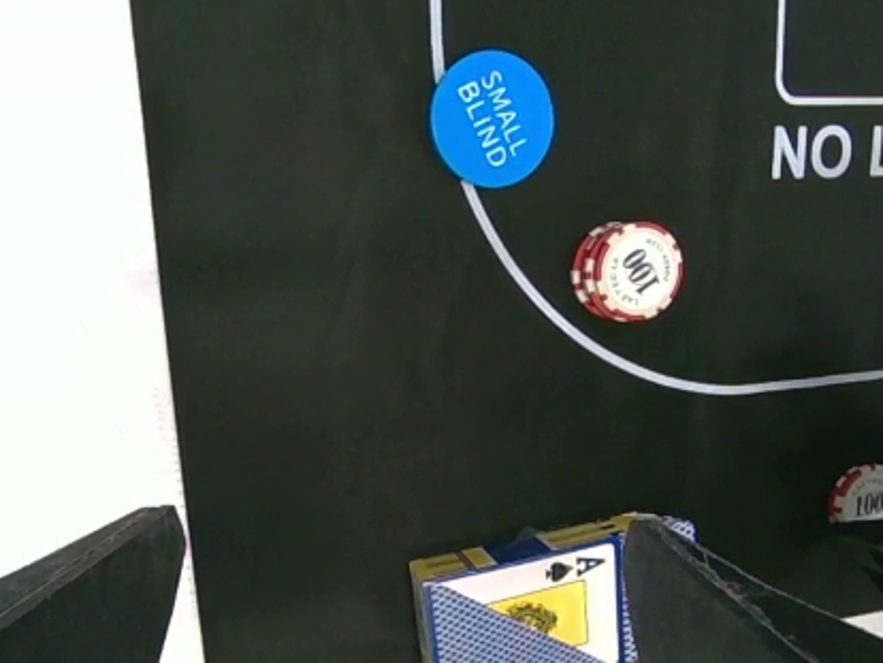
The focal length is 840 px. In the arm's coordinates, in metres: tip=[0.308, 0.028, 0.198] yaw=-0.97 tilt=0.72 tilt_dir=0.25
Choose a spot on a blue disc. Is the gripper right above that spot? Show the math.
Blue disc: at (489, 107)
Going straight down, the gripper lands at: (281, 382)
Error right in the picture ≈ 0.081 m
Error up in the picture ≈ 0.104 m
Picture right, in the arm's axes = (cos(yaw), sin(yaw)) = (cos(-0.97), sin(-0.97)) = (0.565, -0.825)
Picture up, in the arm's axes = (-sin(yaw), cos(yaw)) = (0.825, 0.565)
Move = error right × picture right + error up × picture up = 0.081 × (0.565, -0.825) + 0.104 × (0.825, 0.565) = (0.132, -0.008) m
Target = tip + move = (0.308, 0.028) + (0.132, -0.008) = (0.440, 0.020) m
Length of the move = √(0.132² + (-0.008)²) = 0.132 m
Lined up (within 0.02 m)? 0.132 ≥ 0.02, so no
